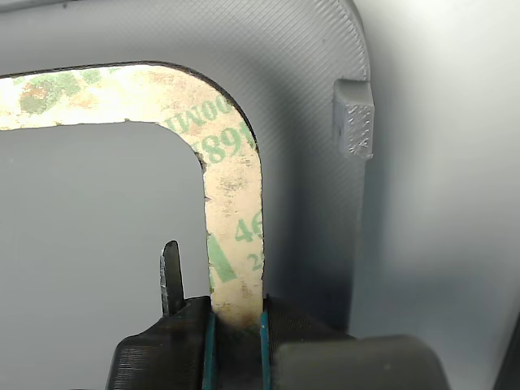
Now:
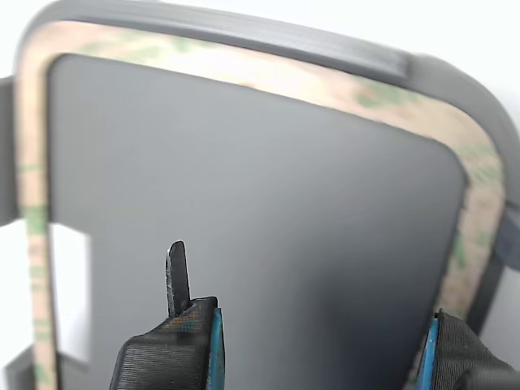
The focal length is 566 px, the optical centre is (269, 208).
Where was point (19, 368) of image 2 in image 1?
out of view
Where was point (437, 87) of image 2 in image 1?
out of view
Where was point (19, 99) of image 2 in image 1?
out of view
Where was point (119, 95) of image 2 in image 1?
out of view
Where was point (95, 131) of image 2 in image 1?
out of view
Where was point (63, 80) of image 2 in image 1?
out of view
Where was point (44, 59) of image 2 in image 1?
out of view
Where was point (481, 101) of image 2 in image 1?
out of view
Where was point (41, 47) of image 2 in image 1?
out of view
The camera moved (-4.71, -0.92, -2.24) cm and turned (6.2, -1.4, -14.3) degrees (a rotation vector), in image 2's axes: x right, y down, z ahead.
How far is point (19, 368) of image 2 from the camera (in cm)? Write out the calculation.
In image 1: out of view, so can't triangulate
Depth by eye: about 21.1 cm
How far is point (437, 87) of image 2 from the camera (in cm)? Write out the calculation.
In image 1: out of view, so can't triangulate
Depth by eye: about 14.9 cm
